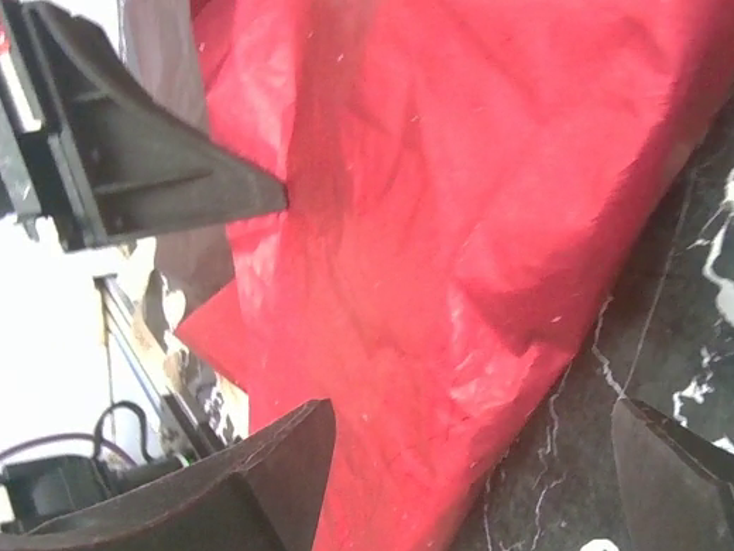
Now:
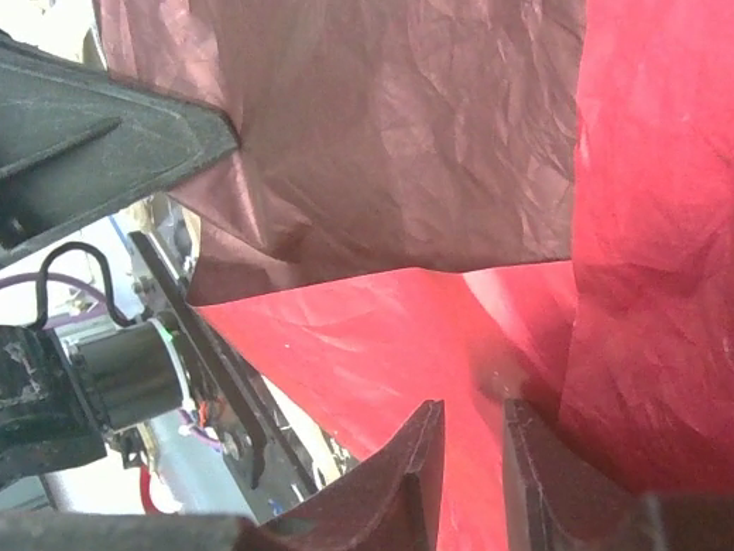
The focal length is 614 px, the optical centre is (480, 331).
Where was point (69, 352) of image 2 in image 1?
[116, 474]
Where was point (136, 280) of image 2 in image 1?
[163, 433]
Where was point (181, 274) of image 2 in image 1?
[200, 420]
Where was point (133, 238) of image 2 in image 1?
[165, 399]
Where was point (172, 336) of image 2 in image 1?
[190, 464]
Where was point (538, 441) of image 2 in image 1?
on the gripper
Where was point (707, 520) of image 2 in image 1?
on the gripper
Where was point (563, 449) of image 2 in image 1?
on the gripper
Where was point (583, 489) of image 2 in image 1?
on the gripper
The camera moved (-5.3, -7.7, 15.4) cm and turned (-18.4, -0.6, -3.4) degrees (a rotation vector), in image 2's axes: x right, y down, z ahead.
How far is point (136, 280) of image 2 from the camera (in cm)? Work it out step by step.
In image 1: (163, 433)
Lens distortion: small
With the camera's turn undone = (163, 433) rotated by (18.4, 0.6, 3.4) degrees = (170, 215)
Disparity in y = 215 − 280 = -65 px
Pixels from centre = 215 − 331 = -116 px
Depth = (focal length × move down − pixels from centre × move ahead) / disparity = (614 × (-7.7) − (-116) × 15.4) / (-65) = (-4727.8 − (-1786.4)) / (-65) = -2941.4 / (-65) = 45.3 cm
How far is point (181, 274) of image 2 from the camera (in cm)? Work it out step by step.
In image 1: (200, 420)
Lens distortion: small
With the camera's turn undone = (200, 420) rotated by (18.4, 0.6, 3.4) degrees = (206, 204)
Disparity in y = 204 − 274 = -70 px
Pixels from centre = 204 − 331 = -127 px
Depth = (focal length × move down − pixels from centre × move ahead) / disparity = (614 × (-7.7) − (-127) × 15.4) / (-70) = (-4727.8 − (-1955.8)) / (-70) = -2772 / (-70) = 39.6 cm
